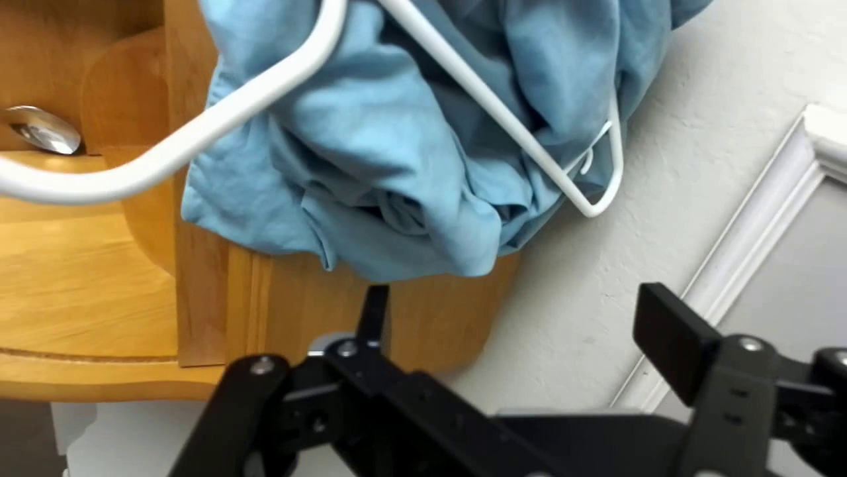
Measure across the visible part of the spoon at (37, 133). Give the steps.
Actual size ≈ 4.0 cm
Endpoints: (32, 145), (48, 112)
Apparent size = √((48 - 32)² + (145 - 112)²) = 37 px
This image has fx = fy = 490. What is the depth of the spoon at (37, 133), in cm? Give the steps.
Distance from the camera = focal length × actual size / apparent size = 490 × 4.0 / 37 = 53.0 cm
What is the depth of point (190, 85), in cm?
23.6
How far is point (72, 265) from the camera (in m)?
0.39
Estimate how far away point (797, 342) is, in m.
0.28
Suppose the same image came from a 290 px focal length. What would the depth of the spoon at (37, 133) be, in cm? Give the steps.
Distance from the camera = focal length × actual size / apparent size = 290 × 4.0 / 37 = 31.4 cm
